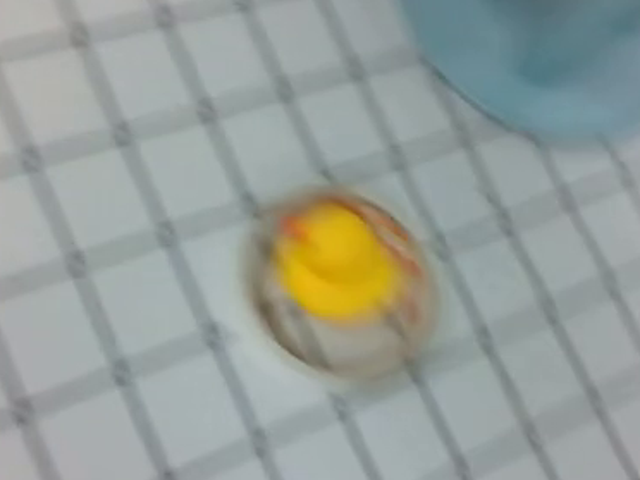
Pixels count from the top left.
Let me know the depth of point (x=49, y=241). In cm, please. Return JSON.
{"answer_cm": 40.8}
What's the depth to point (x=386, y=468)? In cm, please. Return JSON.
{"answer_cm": 42.9}
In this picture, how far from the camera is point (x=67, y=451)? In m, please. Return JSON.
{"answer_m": 0.383}
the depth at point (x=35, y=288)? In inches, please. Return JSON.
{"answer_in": 15.7}
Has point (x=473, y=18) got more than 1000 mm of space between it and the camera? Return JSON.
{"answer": false}
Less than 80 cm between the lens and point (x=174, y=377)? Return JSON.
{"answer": true}
